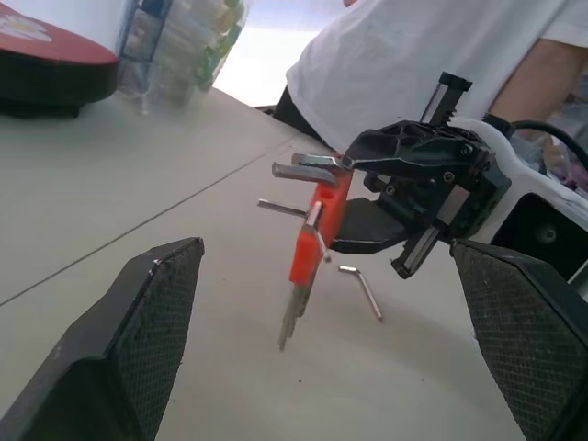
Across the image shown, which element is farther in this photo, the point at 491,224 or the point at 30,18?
the point at 30,18

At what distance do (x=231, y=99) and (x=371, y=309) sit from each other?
22.83 inches

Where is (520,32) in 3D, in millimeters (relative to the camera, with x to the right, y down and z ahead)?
(360, -303, 575)

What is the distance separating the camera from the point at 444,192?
17.5cm

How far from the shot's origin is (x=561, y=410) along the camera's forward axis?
0.062 m

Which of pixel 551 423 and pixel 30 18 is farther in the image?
pixel 30 18

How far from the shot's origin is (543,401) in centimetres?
6.6

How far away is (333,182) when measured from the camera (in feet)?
0.427

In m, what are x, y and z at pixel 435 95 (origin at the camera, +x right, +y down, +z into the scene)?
(0.065, -0.059, 0.167)

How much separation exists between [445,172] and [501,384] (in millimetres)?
104

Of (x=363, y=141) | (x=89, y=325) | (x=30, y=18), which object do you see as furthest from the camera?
(x=30, y=18)

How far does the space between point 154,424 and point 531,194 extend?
0.172m

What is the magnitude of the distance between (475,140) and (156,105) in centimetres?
49.2

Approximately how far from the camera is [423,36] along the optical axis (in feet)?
2.036

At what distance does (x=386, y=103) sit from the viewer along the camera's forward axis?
67.5 centimetres

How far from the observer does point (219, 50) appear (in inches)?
22.59

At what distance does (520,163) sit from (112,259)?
0.901 ft

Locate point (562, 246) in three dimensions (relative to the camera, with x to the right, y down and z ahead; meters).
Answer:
(0.115, 0.010, 0.155)

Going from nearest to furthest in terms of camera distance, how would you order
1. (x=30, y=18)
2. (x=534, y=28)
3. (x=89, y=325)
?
(x=89, y=325)
(x=30, y=18)
(x=534, y=28)

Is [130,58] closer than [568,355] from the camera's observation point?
No

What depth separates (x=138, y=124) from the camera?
0.483 m

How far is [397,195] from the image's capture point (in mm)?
192

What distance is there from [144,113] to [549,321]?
21.53 inches
